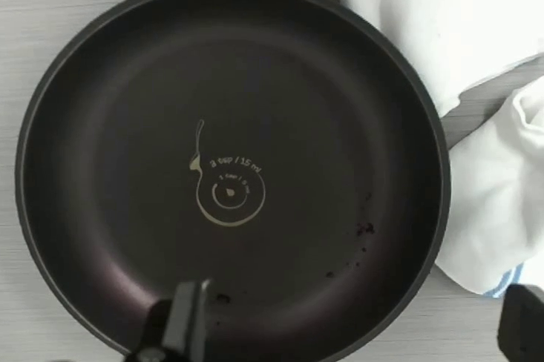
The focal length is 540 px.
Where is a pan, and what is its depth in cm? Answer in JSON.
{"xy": [232, 159], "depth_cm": 43.9}
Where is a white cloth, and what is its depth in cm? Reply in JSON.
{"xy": [470, 24], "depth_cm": 37.5}
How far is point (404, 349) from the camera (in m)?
0.51
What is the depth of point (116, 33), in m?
0.38
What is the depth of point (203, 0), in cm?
36.0
